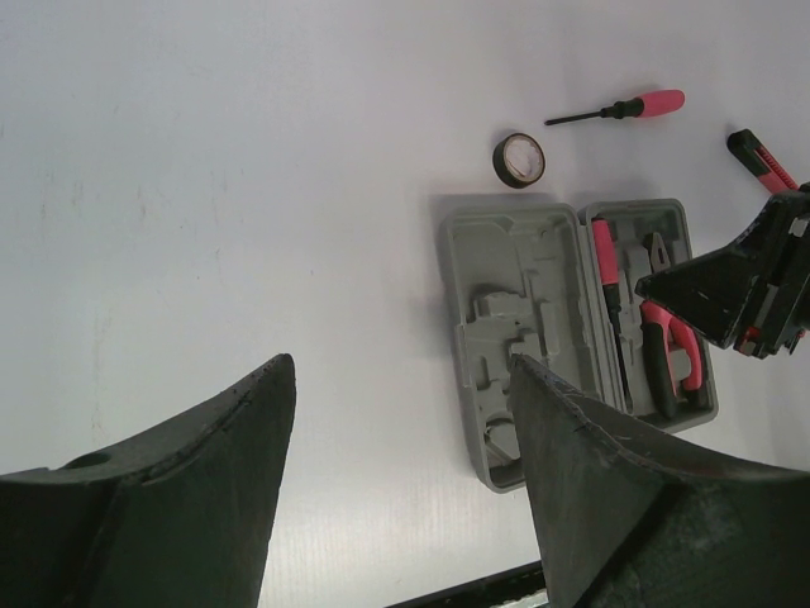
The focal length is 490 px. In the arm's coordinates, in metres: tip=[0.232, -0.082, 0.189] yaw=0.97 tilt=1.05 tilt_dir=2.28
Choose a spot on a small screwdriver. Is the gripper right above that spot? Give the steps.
Small screwdriver: at (651, 104)
Going straight down, the gripper lands at: (292, 367)
Gap right in the picture ≈ 0.317 m
Gap up in the picture ≈ 0.235 m
Picture right, in the arm's axes = (cos(yaw), sin(yaw)) = (cos(0.97), sin(0.97)) = (0.565, 0.825)
Picture up, in the arm's axes = (-sin(yaw), cos(yaw)) = (-0.825, 0.565)
Move = gap right × picture right + gap up × picture up = 0.317 × (0.565, 0.825) + 0.235 × (-0.825, 0.565) = (-0.015, 0.394) m
Goal = tip + move = (0.232, -0.082) + (-0.015, 0.394) = (0.217, 0.312) m
Length of the move = √((-0.015)² + 0.394²) = 0.394 m
Lined up (within 0.02 m)? 0.394 ≥ 0.02, so no
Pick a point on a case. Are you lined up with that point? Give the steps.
Case: at (519, 262)
Going straight down, the gripper lands at: (292, 367)
Gap right in the picture ≈ 0.175 m
Gap up in the picture ≈ 0.080 m
Picture right, in the arm's axes = (cos(yaw), sin(yaw)) = (cos(0.97), sin(0.97)) = (0.565, 0.825)
Picture up, in the arm's axes = (-sin(yaw), cos(yaw)) = (-0.825, 0.565)
Move = gap right × picture right + gap up × picture up = 0.175 × (0.565, 0.825) + 0.080 × (-0.825, 0.565) = (0.033, 0.190) m
Goal = tip + move = (0.232, -0.082) + (0.033, 0.190) = (0.265, 0.108) m
Length of the move = √(0.033² + 0.190²) = 0.193 m
Lined up (within 0.02 m)? 0.193 ≥ 0.02, so no
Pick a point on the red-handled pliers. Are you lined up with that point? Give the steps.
Red-handled pliers: at (660, 323)
Going straight down, the gripper lands at: (292, 367)
Gap right in the picture ≈ 0.309 m
Gap up in the picture ≈ 0.034 m
Picture right, in the arm's axes = (cos(yaw), sin(yaw)) = (cos(0.97), sin(0.97)) = (0.565, 0.825)
Picture up, in the arm's axes = (-sin(yaw), cos(yaw)) = (-0.825, 0.565)
Move = gap right × picture right + gap up × picture up = 0.309 × (0.565, 0.825) + 0.034 × (-0.825, 0.565) = (0.147, 0.274) m
Goal = tip + move = (0.232, -0.082) + (0.147, 0.274) = (0.379, 0.192) m
Length of the move = √(0.147² + 0.274²) = 0.311 m
Lined up (within 0.02 m)? 0.311 ≥ 0.02, so no
